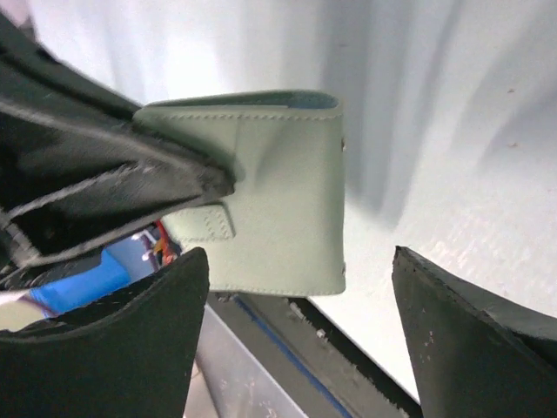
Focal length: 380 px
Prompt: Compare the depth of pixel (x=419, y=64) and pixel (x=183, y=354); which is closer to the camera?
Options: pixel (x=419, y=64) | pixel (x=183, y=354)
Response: pixel (x=183, y=354)

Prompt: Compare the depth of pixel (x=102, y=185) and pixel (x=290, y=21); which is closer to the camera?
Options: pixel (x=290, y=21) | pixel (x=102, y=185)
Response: pixel (x=102, y=185)

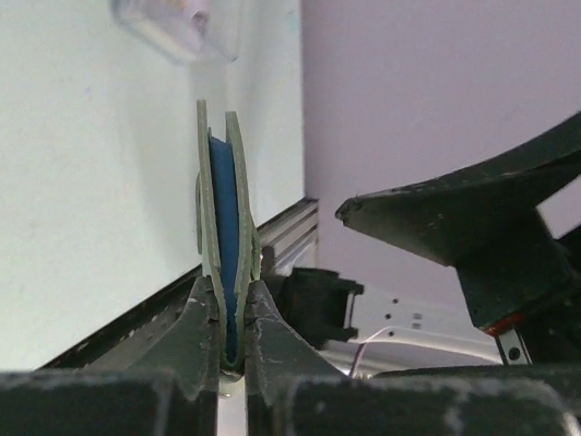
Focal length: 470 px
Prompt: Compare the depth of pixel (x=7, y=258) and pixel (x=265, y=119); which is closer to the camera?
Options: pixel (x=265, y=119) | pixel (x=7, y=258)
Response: pixel (x=7, y=258)

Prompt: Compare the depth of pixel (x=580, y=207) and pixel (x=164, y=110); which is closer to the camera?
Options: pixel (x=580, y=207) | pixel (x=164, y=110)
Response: pixel (x=164, y=110)

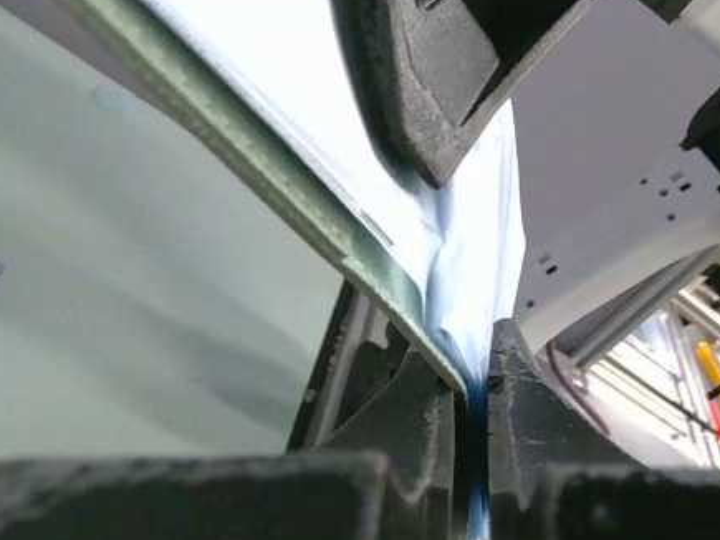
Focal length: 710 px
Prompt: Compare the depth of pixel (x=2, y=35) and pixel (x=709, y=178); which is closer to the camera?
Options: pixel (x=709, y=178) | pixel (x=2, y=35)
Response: pixel (x=709, y=178)

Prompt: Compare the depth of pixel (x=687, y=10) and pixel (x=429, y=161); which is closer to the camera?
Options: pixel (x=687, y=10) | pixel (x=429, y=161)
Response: pixel (x=429, y=161)

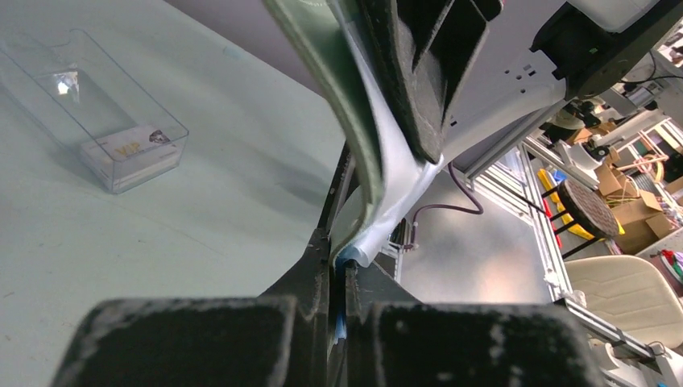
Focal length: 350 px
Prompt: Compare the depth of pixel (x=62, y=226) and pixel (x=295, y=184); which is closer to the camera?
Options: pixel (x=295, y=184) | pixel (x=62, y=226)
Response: pixel (x=62, y=226)

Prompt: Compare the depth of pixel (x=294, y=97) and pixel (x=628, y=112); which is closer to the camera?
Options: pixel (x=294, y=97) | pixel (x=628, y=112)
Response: pixel (x=294, y=97)

